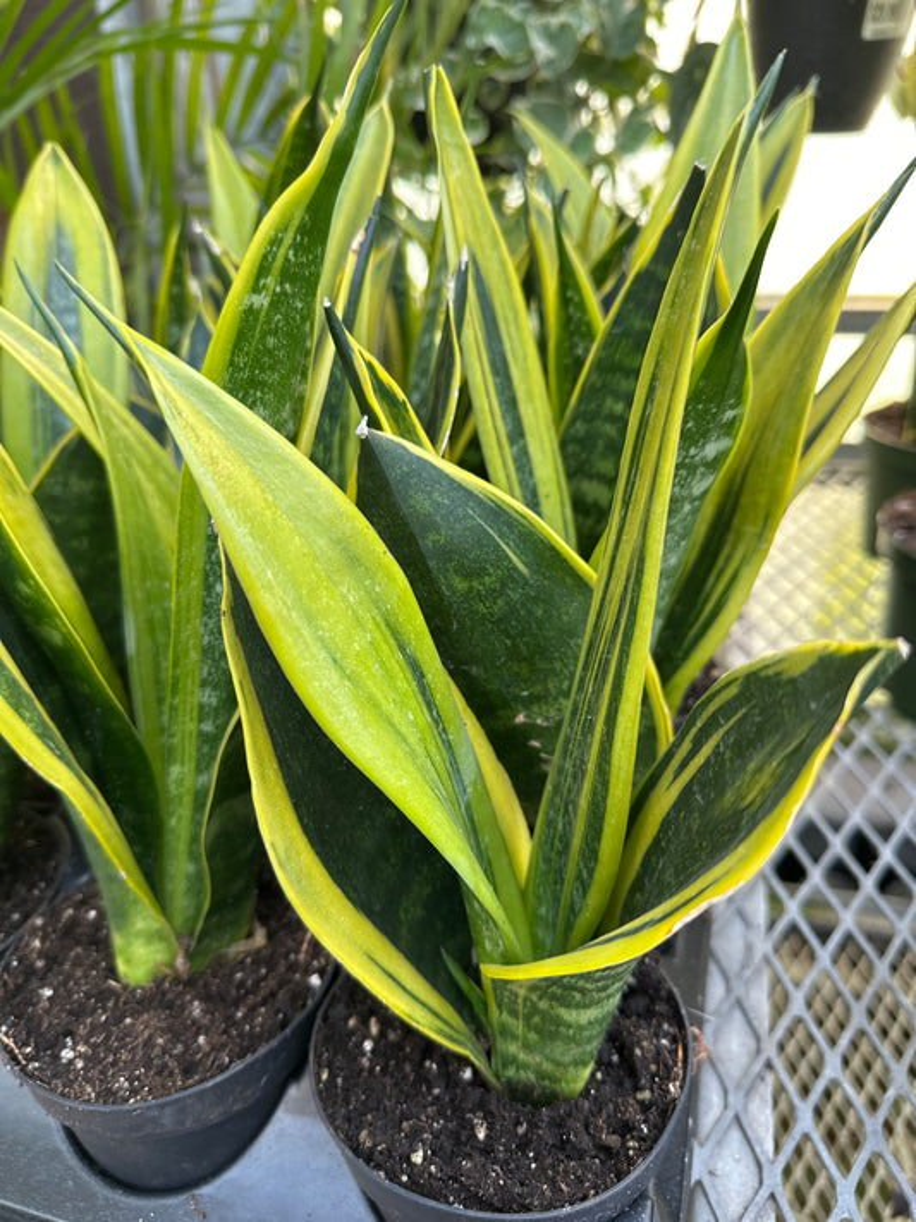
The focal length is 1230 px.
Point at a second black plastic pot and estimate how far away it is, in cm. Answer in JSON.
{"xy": [186, 1118], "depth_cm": 41.0}
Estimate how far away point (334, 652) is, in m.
0.290
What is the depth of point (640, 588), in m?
0.290
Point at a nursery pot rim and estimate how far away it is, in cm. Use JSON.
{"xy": [179, 1092], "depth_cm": 40.5}
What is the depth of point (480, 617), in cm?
35.0
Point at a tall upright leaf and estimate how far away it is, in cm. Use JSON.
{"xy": [622, 612], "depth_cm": 29.9}
